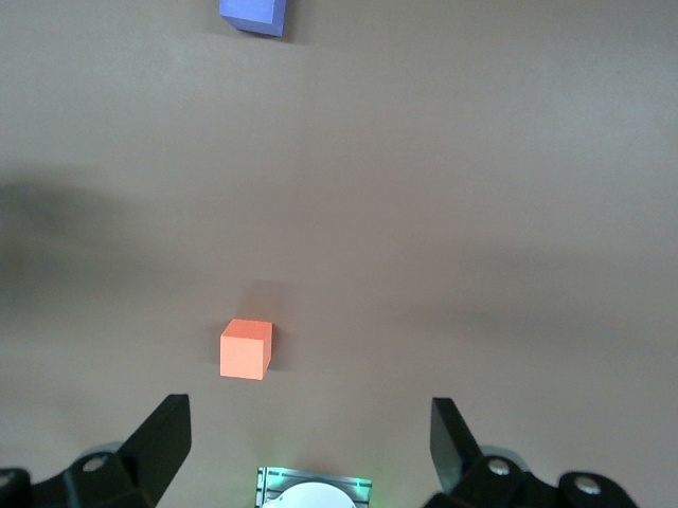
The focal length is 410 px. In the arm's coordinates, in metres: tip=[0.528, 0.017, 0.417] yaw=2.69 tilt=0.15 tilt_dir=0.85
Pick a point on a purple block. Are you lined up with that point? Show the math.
Purple block: at (254, 16)
Where the gripper would land: (343, 220)
Gap right in the picture ≈ -0.092 m
Gap up in the picture ≈ 0.239 m
Picture right, in the arm's axes = (cos(yaw), sin(yaw)) = (cos(2.69), sin(2.69)) = (-0.900, 0.436)
Picture up, in the arm's axes = (-sin(yaw), cos(yaw)) = (-0.436, -0.900)
Move = gap right × picture right + gap up × picture up = -0.092 × (-0.900, 0.436) + 0.239 × (-0.436, -0.900) = (-0.021, -0.255) m
New position = tip + move = (0.528, 0.017) + (-0.021, -0.255) = (0.507, -0.238) m
Distance to move = √((-0.021)² + (-0.255)²) = 0.256 m
Lined up (within 0.02 m)? 0.256 ≥ 0.02, so no
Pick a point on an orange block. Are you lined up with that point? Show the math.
Orange block: at (246, 348)
Where the gripper would land: (343, 220)
Gap right in the picture ≈ -0.133 m
Gap up in the picture ≈ -0.170 m
Picture right, in the arm's axes = (cos(yaw), sin(yaw)) = (cos(2.69), sin(2.69)) = (-0.900, 0.436)
Picture up, in the arm's axes = (-sin(yaw), cos(yaw)) = (-0.436, -0.900)
Move = gap right × picture right + gap up × picture up = -0.133 × (-0.900, 0.436) + (-0.170) × (-0.436, -0.900) = (0.194, 0.095) m
New position = tip + move = (0.528, 0.017) + (0.194, 0.095) = (0.722, 0.112) m
Distance to move = √(0.194² + 0.095²) = 0.216 m
Lined up (within 0.02 m)? 0.216 ≥ 0.02, so no
